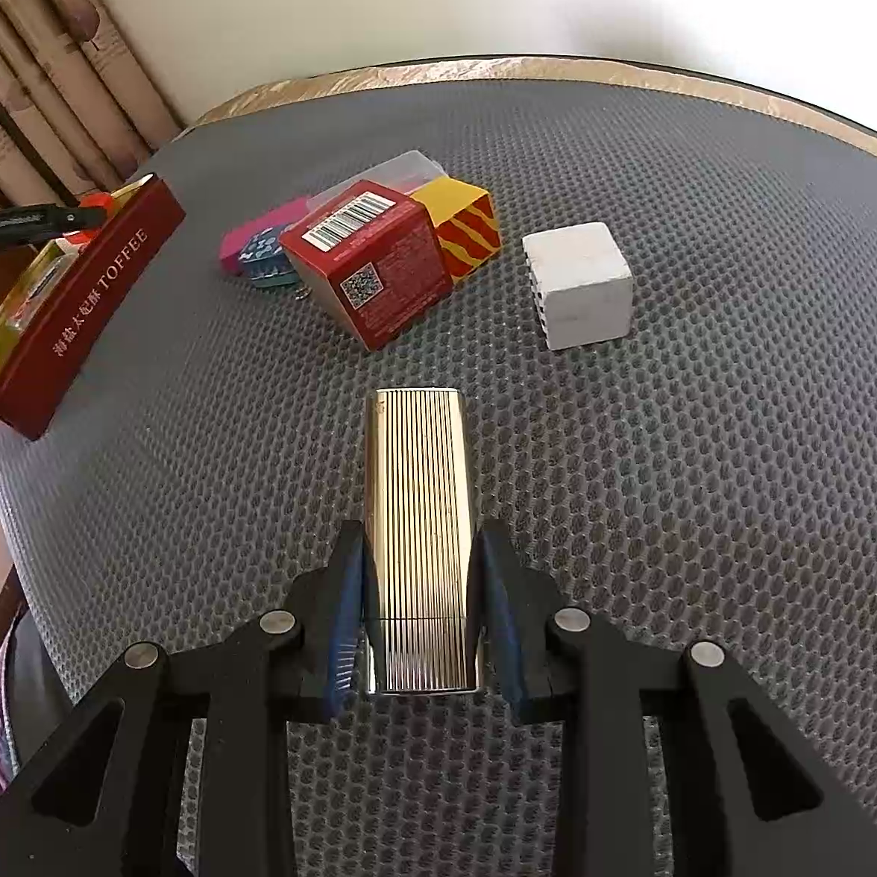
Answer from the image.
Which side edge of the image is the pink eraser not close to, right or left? Right
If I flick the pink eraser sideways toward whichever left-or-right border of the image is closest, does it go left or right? Left
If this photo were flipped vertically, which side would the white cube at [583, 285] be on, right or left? Right
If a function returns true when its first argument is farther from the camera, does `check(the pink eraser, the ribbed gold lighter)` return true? Yes
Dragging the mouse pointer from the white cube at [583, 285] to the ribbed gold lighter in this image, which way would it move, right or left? Left
